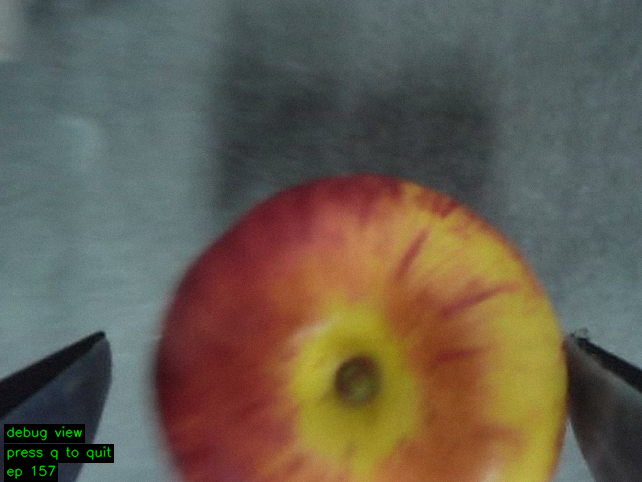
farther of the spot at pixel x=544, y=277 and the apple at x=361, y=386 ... the spot at pixel x=544, y=277
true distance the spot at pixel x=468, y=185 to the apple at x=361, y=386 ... 68 mm
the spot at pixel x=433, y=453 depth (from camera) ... 101 mm
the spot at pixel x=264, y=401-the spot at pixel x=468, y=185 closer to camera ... the spot at pixel x=264, y=401
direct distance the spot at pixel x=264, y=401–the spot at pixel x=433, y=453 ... 28 mm
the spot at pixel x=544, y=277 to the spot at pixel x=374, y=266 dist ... 69 mm
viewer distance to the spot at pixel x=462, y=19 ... 152 mm
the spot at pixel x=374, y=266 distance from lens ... 104 mm
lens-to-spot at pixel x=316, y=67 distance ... 159 mm
